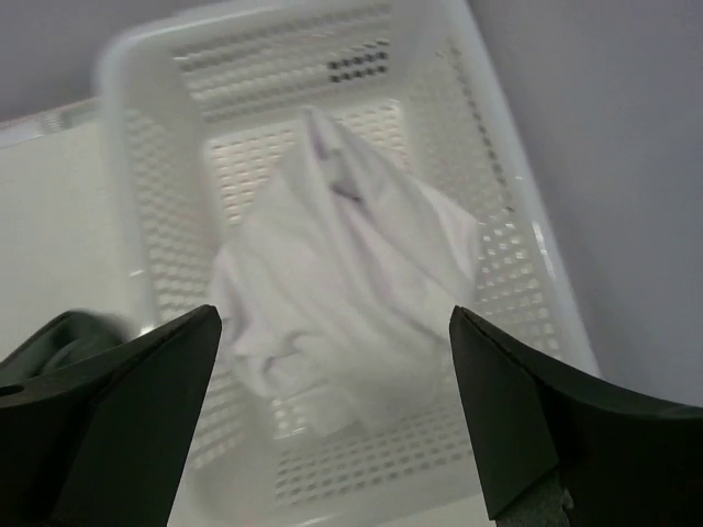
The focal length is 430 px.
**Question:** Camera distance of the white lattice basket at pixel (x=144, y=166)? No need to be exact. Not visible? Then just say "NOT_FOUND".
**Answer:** Roughly 30cm.

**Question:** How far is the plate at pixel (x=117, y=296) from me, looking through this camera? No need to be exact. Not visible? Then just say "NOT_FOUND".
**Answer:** NOT_FOUND

